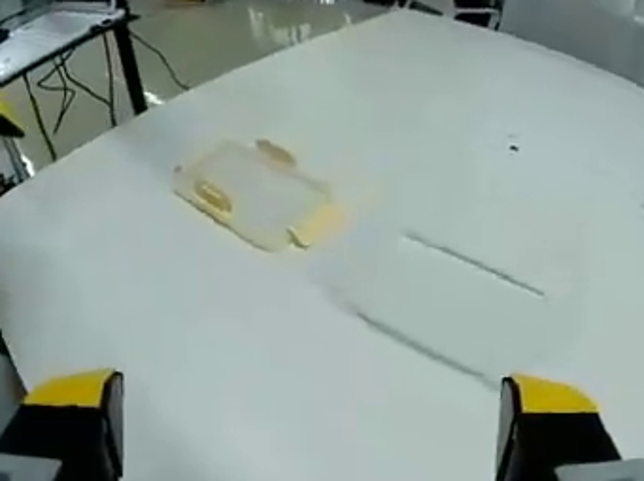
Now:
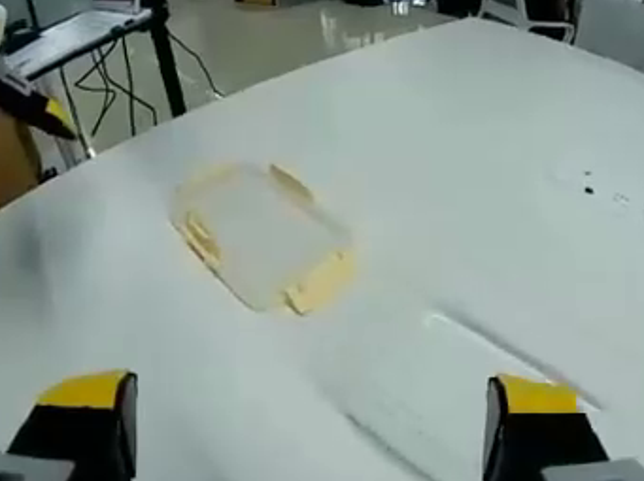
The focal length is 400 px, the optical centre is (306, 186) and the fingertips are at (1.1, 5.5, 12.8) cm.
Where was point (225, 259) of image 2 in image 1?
[235, 213]
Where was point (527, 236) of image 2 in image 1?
[477, 184]
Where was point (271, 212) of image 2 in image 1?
[265, 176]
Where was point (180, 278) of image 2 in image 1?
[194, 234]
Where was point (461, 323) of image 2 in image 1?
[434, 247]
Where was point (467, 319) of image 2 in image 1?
[438, 244]
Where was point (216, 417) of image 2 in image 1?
[252, 334]
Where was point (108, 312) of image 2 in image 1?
[137, 270]
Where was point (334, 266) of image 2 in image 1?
[326, 211]
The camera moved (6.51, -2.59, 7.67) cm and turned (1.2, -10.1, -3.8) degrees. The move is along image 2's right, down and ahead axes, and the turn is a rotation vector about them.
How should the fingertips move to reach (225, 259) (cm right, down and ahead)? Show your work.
Same point in image 1: (235, 213)
Lens distortion: small
Corrected for the turn = (235, 213) rotated by (-1.2, 10.1, 3.8) degrees = (304, 219)
Disparity in x = 304 - 225 = 79 px
Pixels from centre = 304 - 306 = -2 px
Depth = (focal length * move right - pixels from centre * move ahead) / disparity = (400 * 6.51 - (-2) * 7.67) / 79 = (2604 - (-15.34)) / 79 = 2619.34 / 79 = 33.2 cm
Right of the camera: about -6.8 cm
Down from the camera: about 6.2 cm
From the fingertips = (right, down, depth) - fingertips = (-6.8, 6.2, 33.2) - (1.1, 5.5, 12.8) = (-7.9, 0.7, 20.4) cm
Would closing now pinch that exact spot? no
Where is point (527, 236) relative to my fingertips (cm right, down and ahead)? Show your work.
Same point in image 1: (477, 184)
Lens distortion: too large to triangulate
Estimated depth: about 31.5 cm
Right of the camera: about 19.8 cm
Down from the camera: about 4.5 cm
From the fingertips = (right, down, depth) - fingertips = (19.8, 4.5, 31.5) - (1.1, 5.5, 12.8) = (18.7, -1.0, 18.7) cm
Would closing now pinch that exact spot? no
